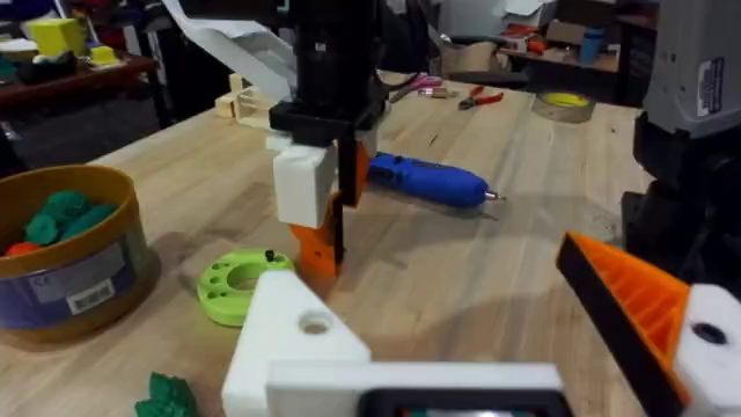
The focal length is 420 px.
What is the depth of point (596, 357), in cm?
34.4
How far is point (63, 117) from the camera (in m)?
3.034
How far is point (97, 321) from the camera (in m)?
0.346
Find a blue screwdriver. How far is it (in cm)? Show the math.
Position in the image: (448, 185)
Endpoints: (432, 200), (441, 164)
Span in the image = √((441 - 432)² + (200 - 164)²) = 37 px
Actual span ≈ 4.6 cm
Depth = focal length × actual span / span in the image = 420 × 4.6 / 37 = 52.2 cm
